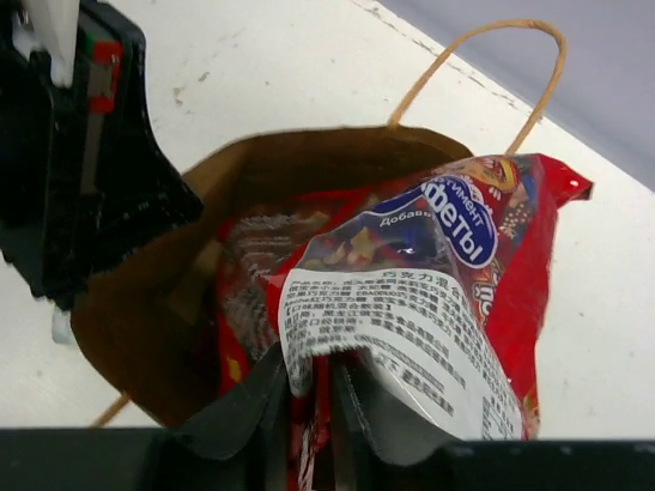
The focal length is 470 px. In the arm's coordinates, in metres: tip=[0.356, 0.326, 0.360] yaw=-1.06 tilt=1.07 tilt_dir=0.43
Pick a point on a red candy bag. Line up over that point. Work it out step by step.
Red candy bag: pixel (401, 299)
Spot straight below the gripper: (310, 351)
Error right in the picture ≈ 0.023 m
Error up in the picture ≈ 0.012 m
Picture right, in the arm's axes = (cos(yaw), sin(yaw)) = (cos(-1.06), sin(-1.06)) = (0.489, -0.872)
Picture up, in the arm's axes = (-sin(yaw), cos(yaw)) = (0.872, 0.489)
Move = error right · picture right + error up · picture up = 0.023 · (0.489, -0.872) + 0.012 · (0.872, 0.489) = (0.022, -0.014) m
Goal = tip + move = (0.356, 0.326) + (0.022, -0.014) = (0.378, 0.312) m
Distance to move = √(0.022² + (-0.014)²) = 0.026 m
Already lined up (within 0.02 m)? 0.026 ≥ 0.02, so no
